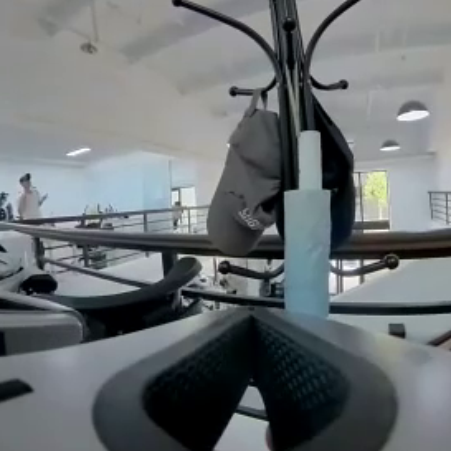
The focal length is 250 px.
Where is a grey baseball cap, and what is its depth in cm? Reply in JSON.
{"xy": [245, 199], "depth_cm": 38.6}
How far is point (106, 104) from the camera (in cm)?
415.6
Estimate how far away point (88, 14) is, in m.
2.431
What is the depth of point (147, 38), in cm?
317.8
